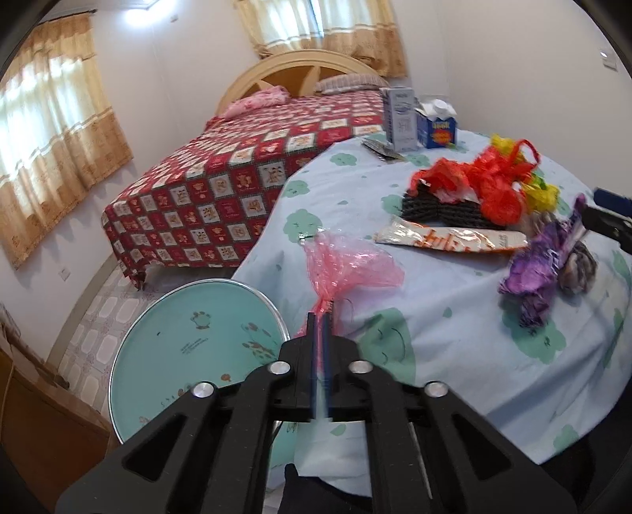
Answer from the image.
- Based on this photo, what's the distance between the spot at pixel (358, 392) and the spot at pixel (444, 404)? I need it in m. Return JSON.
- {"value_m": 0.028}
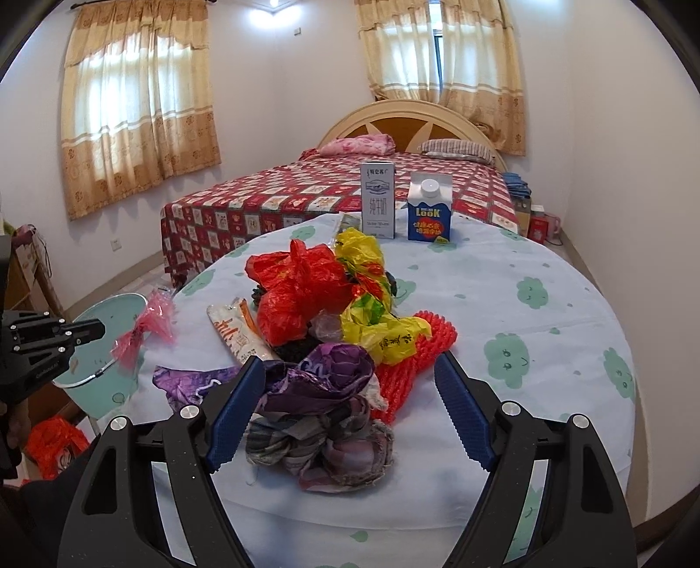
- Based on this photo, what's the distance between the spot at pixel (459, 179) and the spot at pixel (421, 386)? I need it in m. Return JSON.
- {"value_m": 1.082}
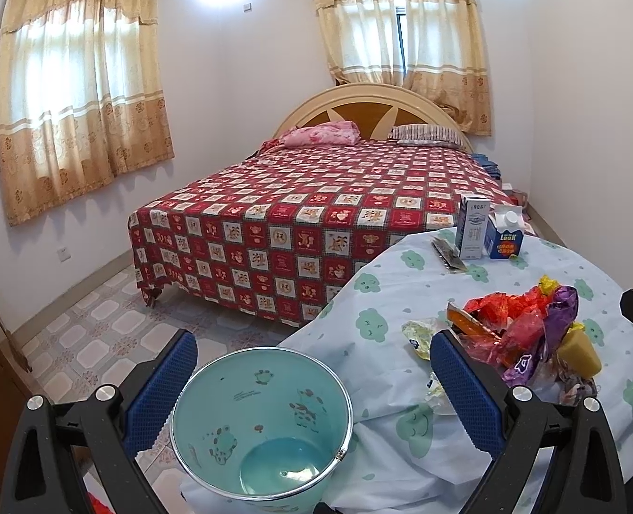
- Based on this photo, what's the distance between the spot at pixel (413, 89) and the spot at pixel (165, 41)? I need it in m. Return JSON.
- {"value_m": 2.332}
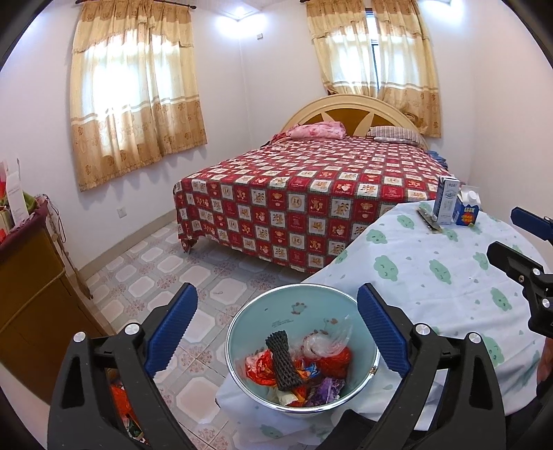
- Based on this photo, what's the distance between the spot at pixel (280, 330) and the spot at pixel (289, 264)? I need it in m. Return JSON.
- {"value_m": 0.708}
